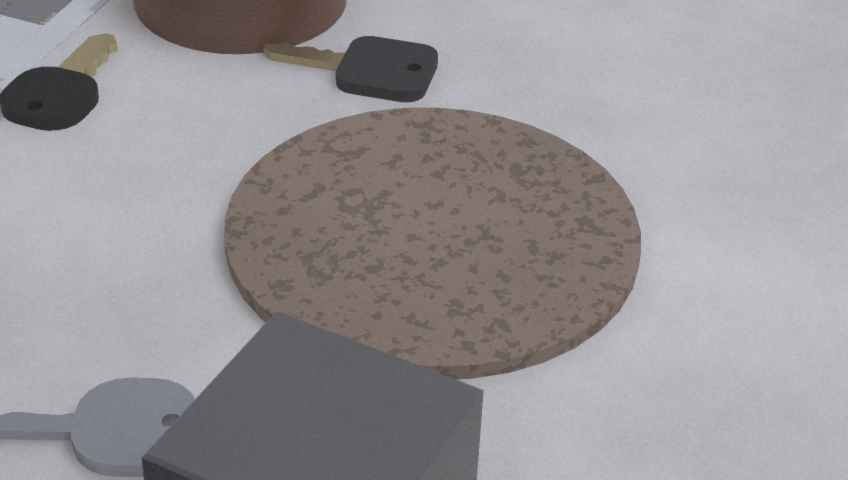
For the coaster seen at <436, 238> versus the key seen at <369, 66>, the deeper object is the key.
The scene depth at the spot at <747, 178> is 402 millimetres.
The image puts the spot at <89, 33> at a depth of 446 millimetres.
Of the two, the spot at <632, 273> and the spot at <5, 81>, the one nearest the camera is the spot at <632, 273>.
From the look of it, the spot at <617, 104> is 427 millimetres from the camera.
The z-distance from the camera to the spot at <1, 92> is 415 millimetres.
